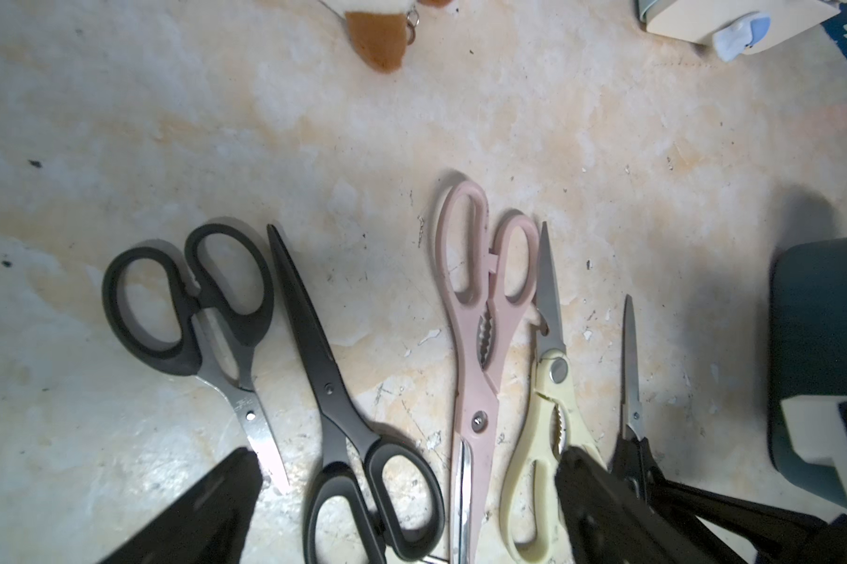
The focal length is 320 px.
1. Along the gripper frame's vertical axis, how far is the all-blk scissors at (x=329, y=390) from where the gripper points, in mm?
down: 20 millimeters
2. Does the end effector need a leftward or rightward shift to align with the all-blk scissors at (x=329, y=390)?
left
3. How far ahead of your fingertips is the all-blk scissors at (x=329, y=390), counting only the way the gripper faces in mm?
roughly 48 millimeters
